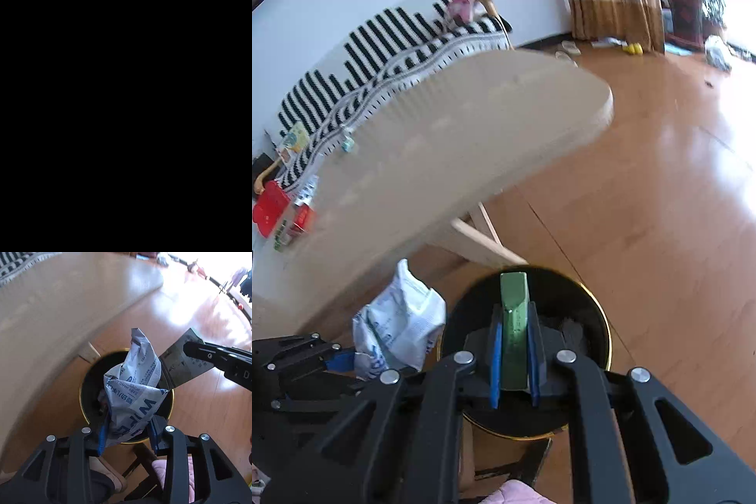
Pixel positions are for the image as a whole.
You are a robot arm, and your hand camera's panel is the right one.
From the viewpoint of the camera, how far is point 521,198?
30.09 inches

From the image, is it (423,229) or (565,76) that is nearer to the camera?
(423,229)

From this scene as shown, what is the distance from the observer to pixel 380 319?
0.16 meters

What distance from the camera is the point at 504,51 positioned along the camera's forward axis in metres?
0.35

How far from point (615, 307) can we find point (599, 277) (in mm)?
89

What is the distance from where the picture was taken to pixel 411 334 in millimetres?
154

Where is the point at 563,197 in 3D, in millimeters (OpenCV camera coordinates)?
(184, -170, 708)

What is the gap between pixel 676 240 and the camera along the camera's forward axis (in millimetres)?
521

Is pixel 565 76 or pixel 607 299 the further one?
pixel 607 299

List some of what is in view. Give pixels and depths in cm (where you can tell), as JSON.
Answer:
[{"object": "flat green carton", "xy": [513, 329], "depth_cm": 10.2}, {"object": "bin", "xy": [601, 333], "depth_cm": 29.2}, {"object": "pale wooden bench", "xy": [455, 136], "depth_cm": 22.2}, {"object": "red box", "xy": [303, 219]}, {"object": "packet", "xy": [401, 317], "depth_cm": 15.7}]

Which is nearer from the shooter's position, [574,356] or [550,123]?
[574,356]

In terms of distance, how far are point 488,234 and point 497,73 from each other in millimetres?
274

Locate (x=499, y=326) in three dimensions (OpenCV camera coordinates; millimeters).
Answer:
(-2, 32, 98)

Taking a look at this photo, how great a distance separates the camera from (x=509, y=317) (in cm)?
10.4

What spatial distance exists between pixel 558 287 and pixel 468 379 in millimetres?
294

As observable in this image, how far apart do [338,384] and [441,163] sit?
0.20m

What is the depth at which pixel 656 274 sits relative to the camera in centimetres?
51.2

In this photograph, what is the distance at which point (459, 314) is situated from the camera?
0.39 m
